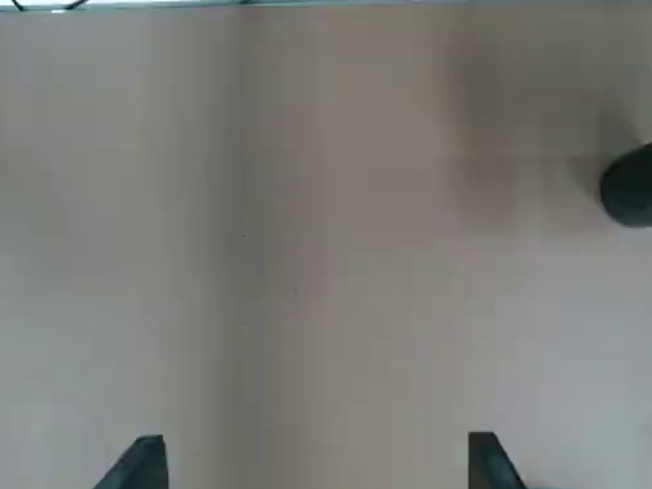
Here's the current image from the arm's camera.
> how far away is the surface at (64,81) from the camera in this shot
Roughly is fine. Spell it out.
six hundred eighty-eight millimetres
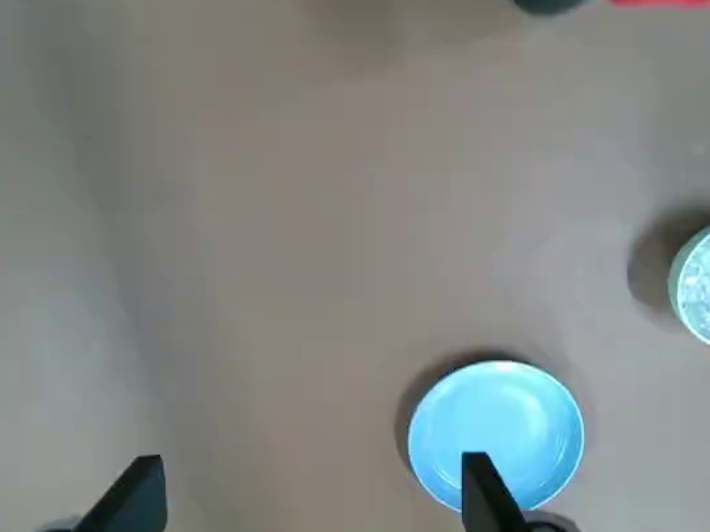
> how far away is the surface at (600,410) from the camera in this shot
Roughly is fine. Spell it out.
five hundred eighty-one millimetres
